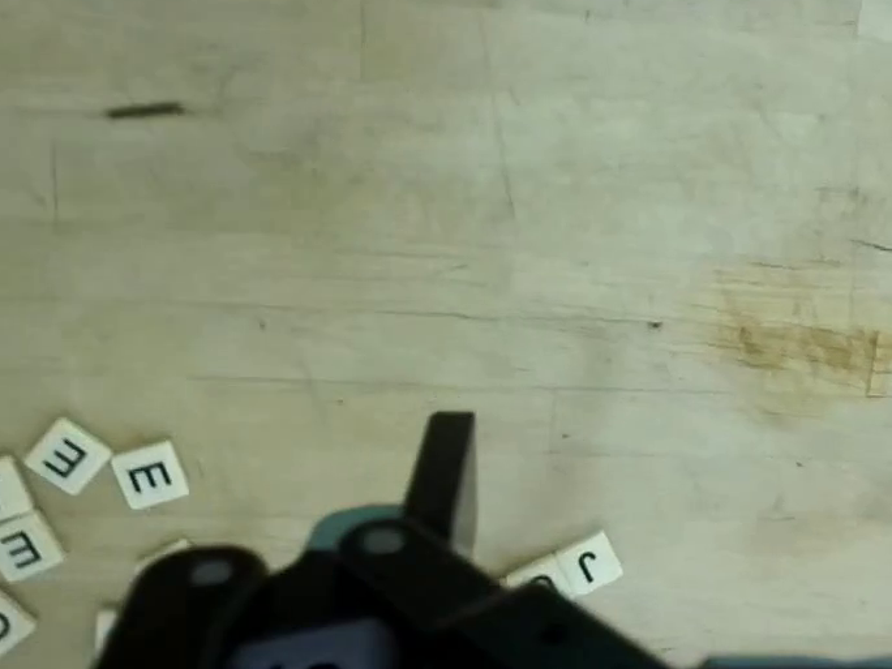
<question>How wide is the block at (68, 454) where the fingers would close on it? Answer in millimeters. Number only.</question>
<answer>19</answer>
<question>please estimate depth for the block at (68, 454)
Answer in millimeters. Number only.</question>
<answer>292</answer>
